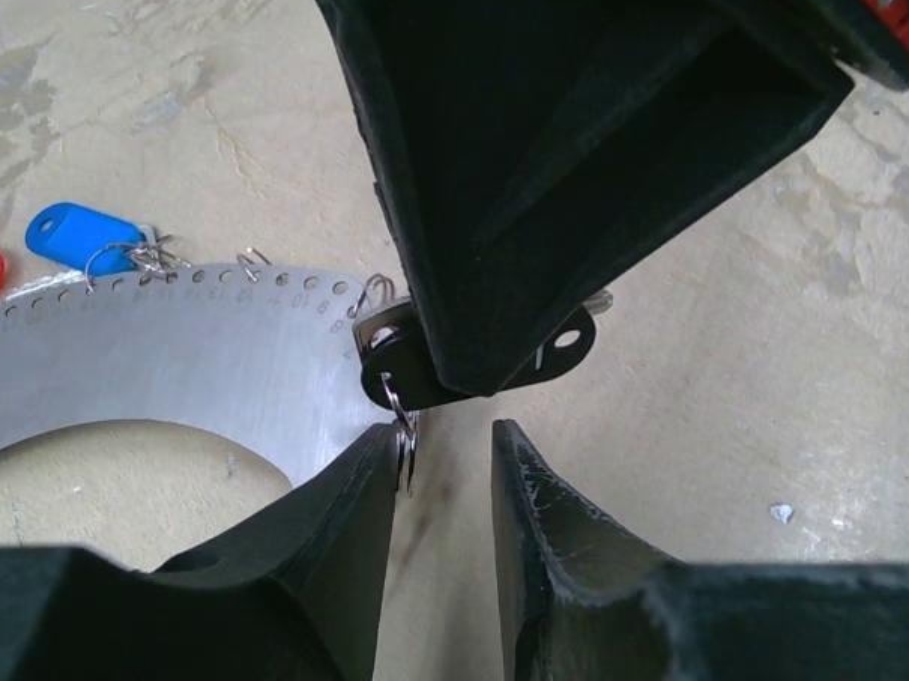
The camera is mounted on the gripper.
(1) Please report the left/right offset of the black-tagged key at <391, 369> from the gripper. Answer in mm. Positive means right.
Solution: -9
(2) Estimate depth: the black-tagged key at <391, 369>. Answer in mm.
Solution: 122
